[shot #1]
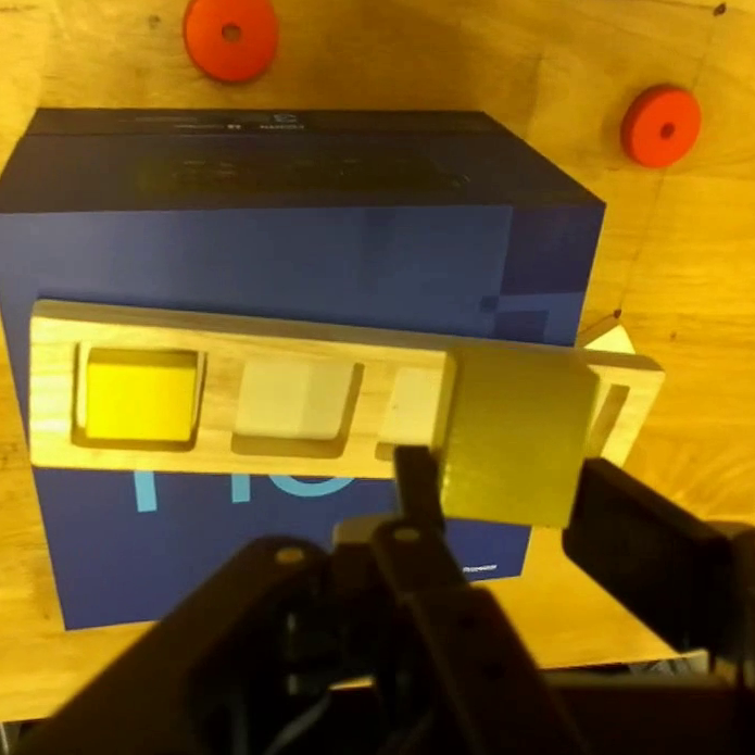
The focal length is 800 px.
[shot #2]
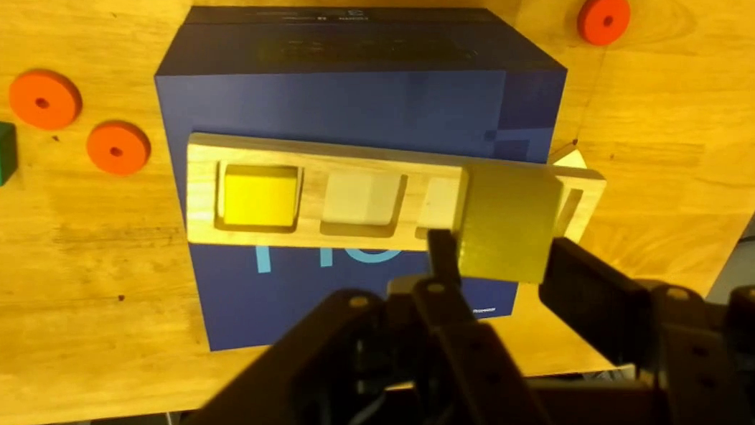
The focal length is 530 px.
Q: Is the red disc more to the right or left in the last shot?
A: right
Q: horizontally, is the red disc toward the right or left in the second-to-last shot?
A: right
